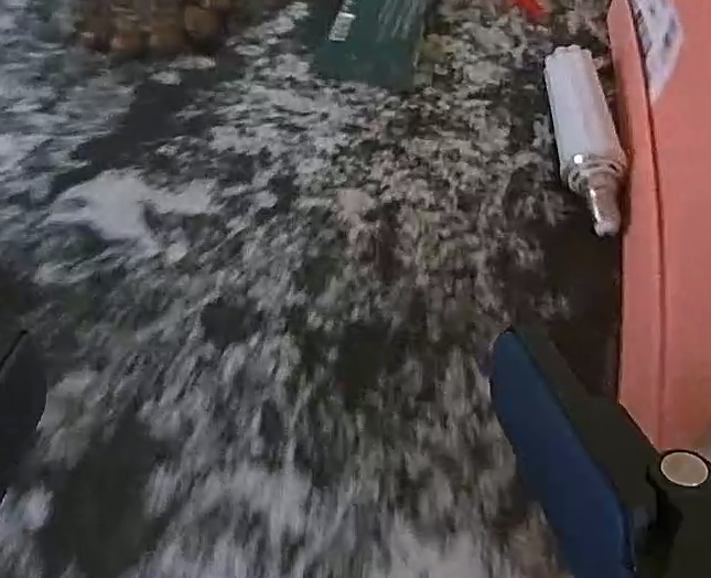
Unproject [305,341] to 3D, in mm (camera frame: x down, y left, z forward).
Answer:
(21, 19, 266)

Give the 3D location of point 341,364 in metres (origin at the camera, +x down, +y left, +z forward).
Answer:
(0.029, 0.005, 0.262)

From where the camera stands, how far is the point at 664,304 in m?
0.235

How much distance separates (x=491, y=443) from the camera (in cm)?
24.7

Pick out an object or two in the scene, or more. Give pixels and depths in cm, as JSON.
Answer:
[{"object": "white tube", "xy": [588, 125], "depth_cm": 29.2}]

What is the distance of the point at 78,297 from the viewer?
27.2 cm

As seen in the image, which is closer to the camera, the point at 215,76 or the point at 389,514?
the point at 389,514

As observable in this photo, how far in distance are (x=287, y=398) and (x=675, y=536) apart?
19.4cm

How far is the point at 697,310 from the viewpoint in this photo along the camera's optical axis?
0.681 ft

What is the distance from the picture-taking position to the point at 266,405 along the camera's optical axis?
254mm

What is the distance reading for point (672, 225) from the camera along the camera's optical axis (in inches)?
9.50

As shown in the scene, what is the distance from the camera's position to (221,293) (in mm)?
275

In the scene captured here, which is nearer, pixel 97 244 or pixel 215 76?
pixel 97 244

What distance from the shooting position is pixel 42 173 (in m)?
0.303

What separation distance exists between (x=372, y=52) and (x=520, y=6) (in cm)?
10.1

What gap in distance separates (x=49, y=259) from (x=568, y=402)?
250 millimetres

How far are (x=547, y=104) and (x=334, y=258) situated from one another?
140 mm

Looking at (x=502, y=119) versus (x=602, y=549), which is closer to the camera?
(x=602, y=549)
